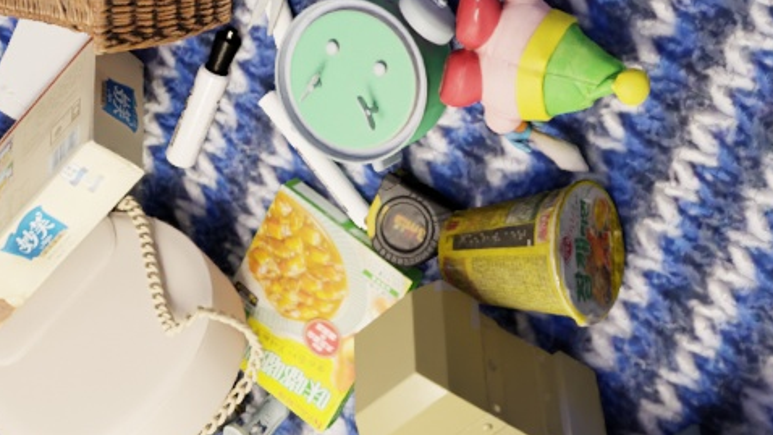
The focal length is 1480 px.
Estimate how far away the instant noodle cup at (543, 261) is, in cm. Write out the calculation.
Edges: (438, 251), (625, 251)
Real span ≈ 13.3 cm
Span in the image = 625 - 438 = 187 px
Depth = focal length · real span / span in the image = 1480 · 13.3 / 187 = 105.3 cm
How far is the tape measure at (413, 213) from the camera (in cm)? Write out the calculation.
Edges: (425, 186), (388, 261)
Real span ≈ 6.3 cm
Span in the image = √((425 - 388)² + (261 - 186)²) = 84 px
Depth = focal length · real span / span in the image = 1480 · 6.3 / 84 = 111.0 cm
